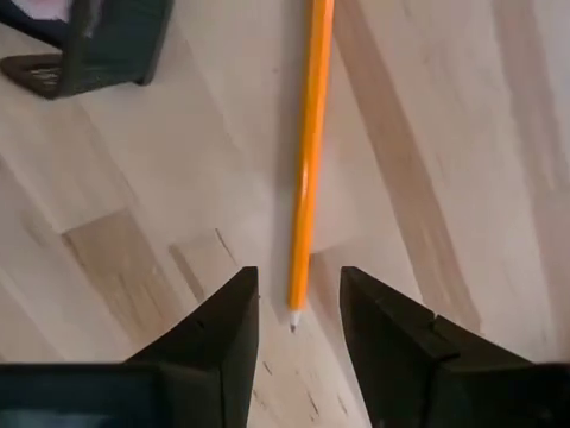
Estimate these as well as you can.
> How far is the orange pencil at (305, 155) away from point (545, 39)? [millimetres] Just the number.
77
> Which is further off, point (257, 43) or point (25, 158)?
point (25, 158)
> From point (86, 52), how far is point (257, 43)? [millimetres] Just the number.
50
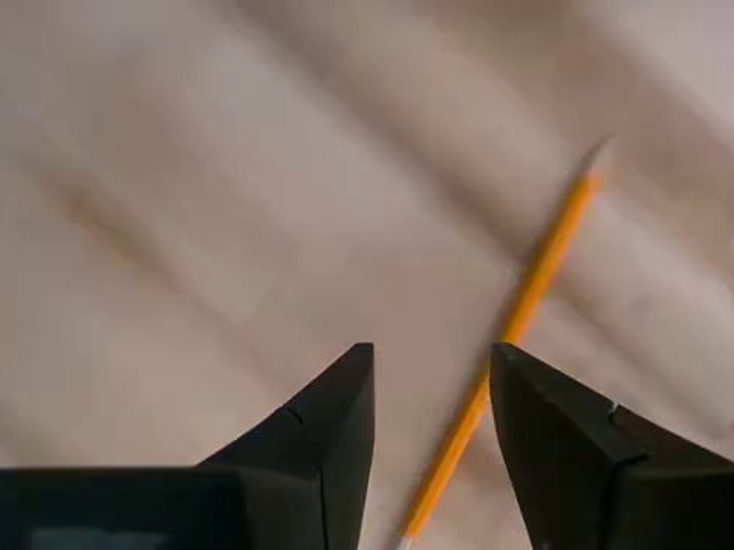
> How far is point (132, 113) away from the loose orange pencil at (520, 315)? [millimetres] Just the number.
165
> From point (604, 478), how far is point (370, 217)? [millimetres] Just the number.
136
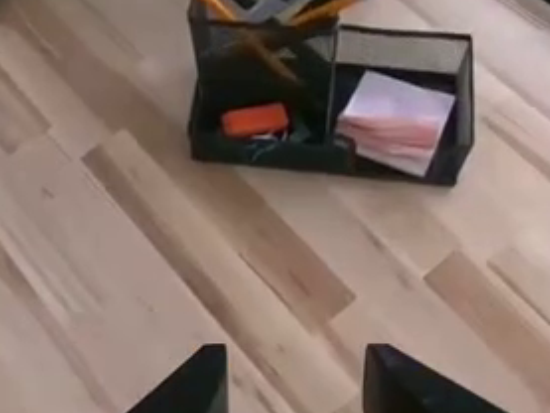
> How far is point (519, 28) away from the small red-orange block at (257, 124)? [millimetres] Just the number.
253
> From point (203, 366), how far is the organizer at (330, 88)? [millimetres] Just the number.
423
